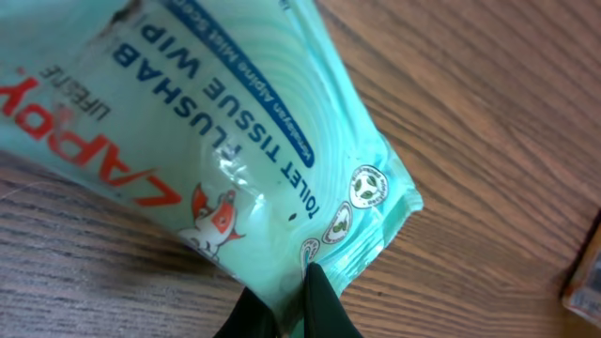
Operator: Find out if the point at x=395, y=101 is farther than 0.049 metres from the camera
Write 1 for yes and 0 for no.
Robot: 1
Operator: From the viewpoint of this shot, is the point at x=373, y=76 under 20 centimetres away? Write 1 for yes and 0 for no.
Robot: 1
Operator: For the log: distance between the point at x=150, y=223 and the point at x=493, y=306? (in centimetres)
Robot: About 19.1 centimetres.
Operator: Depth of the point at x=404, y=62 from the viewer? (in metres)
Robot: About 0.112 metres.
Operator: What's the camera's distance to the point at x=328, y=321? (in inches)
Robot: About 2.4 inches.
